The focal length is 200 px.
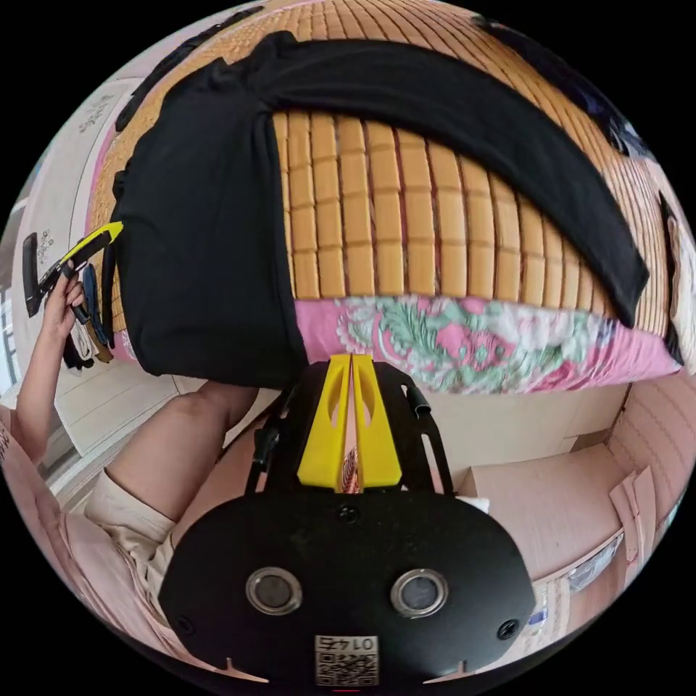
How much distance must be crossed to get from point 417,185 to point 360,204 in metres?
0.044

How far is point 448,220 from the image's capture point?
0.115 metres

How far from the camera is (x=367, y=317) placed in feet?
0.525

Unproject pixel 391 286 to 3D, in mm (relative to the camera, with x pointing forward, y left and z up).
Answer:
(144, -30, 51)

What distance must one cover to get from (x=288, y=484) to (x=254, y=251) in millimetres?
184

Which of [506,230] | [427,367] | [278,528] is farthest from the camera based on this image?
[427,367]

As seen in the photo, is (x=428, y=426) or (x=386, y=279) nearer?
(x=428, y=426)

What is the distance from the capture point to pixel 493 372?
0.513 ft

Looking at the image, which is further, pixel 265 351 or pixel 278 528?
pixel 265 351

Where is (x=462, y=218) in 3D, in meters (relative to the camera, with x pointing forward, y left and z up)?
(0.112, -0.079, 0.097)

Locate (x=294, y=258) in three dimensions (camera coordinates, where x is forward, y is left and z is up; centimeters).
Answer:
(15.4, 4.6, 8.1)

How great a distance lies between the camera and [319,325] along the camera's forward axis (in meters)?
0.173

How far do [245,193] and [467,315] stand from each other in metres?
0.223

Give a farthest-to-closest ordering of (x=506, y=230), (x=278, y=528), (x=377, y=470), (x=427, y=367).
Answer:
(x=427, y=367) → (x=506, y=230) → (x=377, y=470) → (x=278, y=528)

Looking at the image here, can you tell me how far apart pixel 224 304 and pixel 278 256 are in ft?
0.284

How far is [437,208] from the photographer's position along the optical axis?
4.50 inches

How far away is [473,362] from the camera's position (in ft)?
0.510

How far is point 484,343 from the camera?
14.5 centimetres

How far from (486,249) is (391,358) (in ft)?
0.379

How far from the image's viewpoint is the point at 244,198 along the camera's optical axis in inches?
5.53

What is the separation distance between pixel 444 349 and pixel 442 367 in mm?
19

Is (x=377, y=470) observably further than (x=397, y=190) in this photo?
No

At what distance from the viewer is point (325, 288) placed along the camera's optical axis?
156mm
